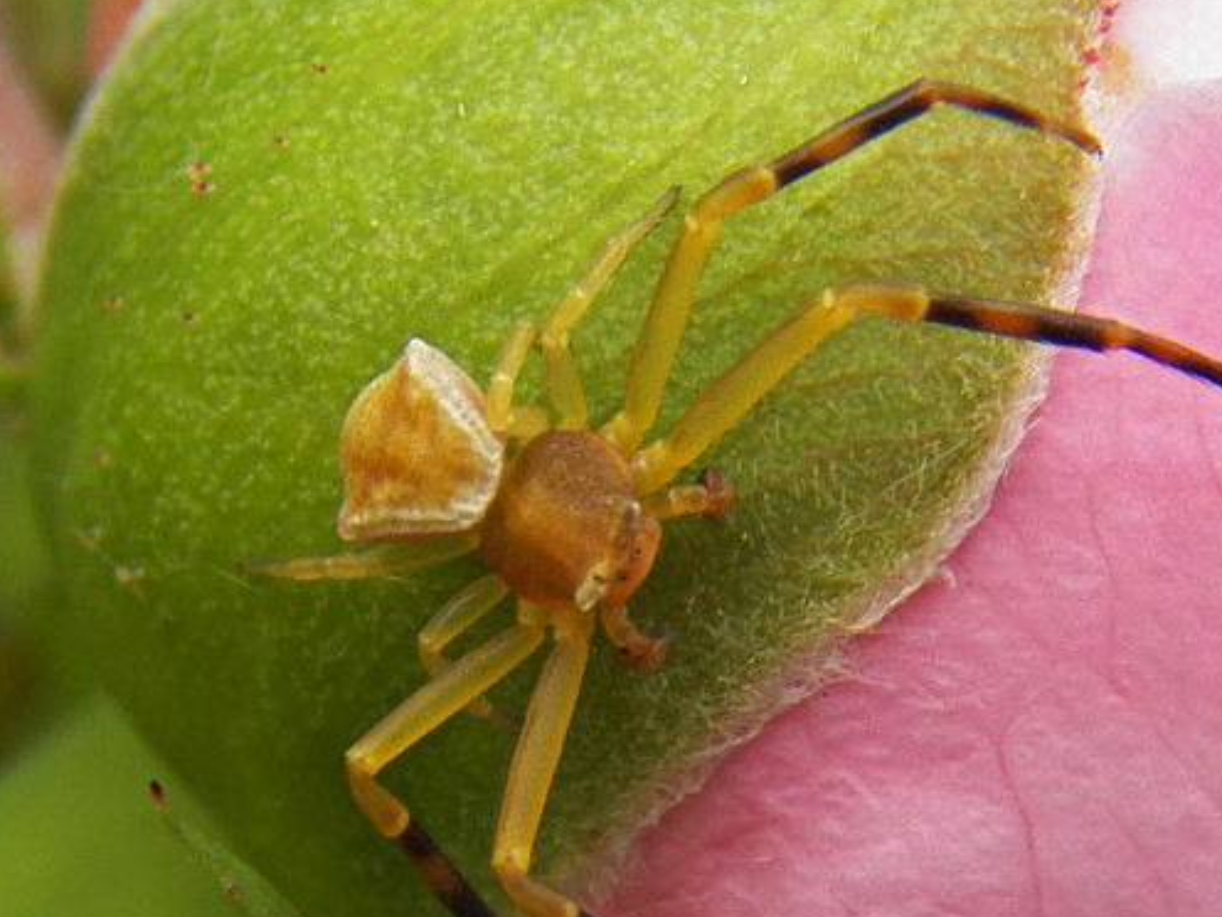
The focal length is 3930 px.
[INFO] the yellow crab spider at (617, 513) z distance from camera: 2.3 in
